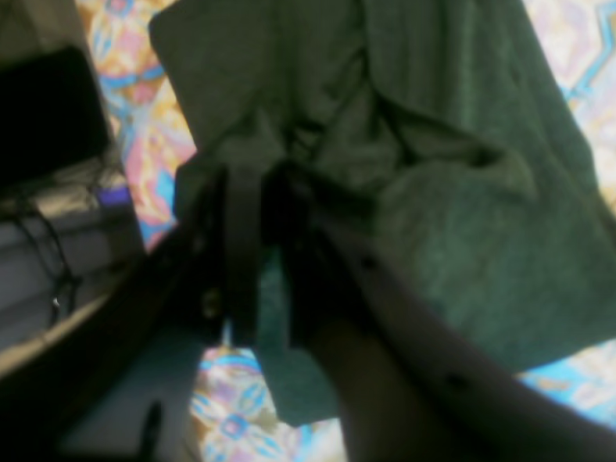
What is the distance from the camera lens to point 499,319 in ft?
0.612

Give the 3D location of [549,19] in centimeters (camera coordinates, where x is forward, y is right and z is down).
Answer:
(19.1, 10.2, -9.0)

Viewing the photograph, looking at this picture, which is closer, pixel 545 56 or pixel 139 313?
pixel 139 313

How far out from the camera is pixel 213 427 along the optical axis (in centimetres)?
25.0

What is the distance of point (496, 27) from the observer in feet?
0.629

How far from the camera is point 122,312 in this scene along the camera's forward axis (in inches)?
2.68

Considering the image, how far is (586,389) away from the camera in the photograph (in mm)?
220

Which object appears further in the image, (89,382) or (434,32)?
(434,32)

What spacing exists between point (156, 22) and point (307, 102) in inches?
3.51

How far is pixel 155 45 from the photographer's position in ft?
0.695

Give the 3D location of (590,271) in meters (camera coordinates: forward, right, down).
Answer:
(0.184, 0.112, 0.016)

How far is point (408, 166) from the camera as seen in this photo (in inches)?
7.86

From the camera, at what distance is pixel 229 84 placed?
211mm

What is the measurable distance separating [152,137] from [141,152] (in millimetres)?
11

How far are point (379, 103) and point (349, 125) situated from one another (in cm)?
1.7

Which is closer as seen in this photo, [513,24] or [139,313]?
[139,313]

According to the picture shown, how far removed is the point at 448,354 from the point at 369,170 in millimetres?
145
